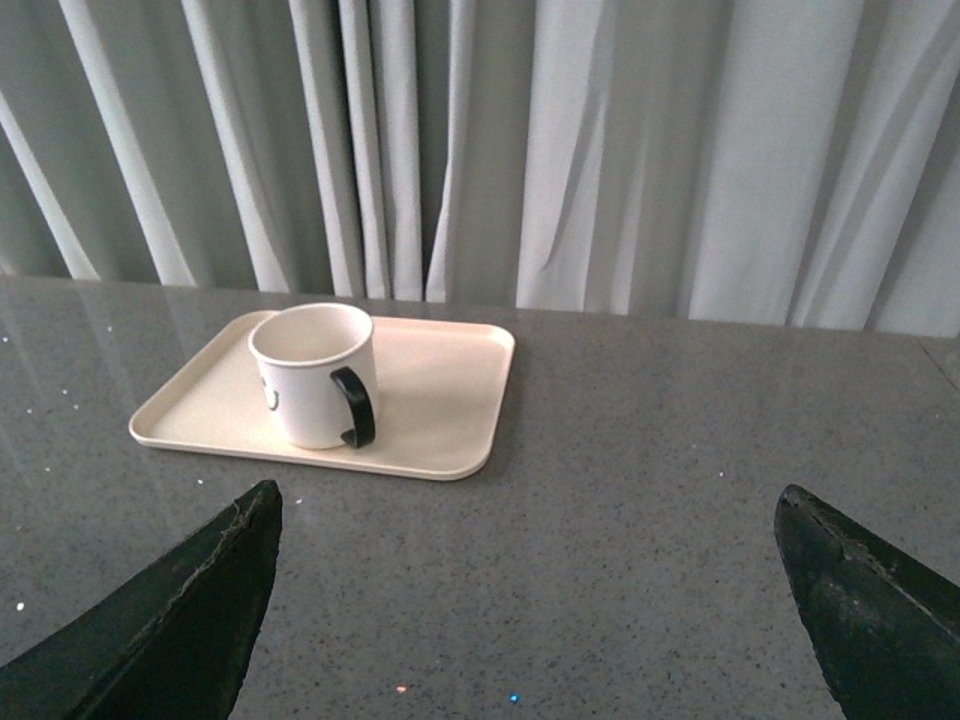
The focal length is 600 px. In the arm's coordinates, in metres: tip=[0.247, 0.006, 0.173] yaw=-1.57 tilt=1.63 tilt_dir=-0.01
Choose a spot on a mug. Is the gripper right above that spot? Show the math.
Mug: pixel (315, 341)
Where the gripper would land: below the picture
Offset right in the picture: about -0.153 m
Offset up in the picture: about 0.387 m
Picture right, in the arm's axes = (cos(yaw), sin(yaw)) = (cos(-1.57), sin(-1.57)) = (0.001, -1.000)
Picture up, in the arm's axes = (-sin(yaw), cos(yaw)) = (1.000, 0.001)
Move = offset right * picture right + offset up * picture up = -0.153 * (0.001, -1.000) + 0.387 * (1.000, 0.001) = (0.387, 0.153) m
New position = tip + move = (0.247, 0.006) + (0.387, 0.153) = (0.634, 0.159) m
Length of the move = sqrt(0.387^2 + 0.153^2) = 0.416 m
Lined up (within 0.02 m)? 0.416 >= 0.02, so no
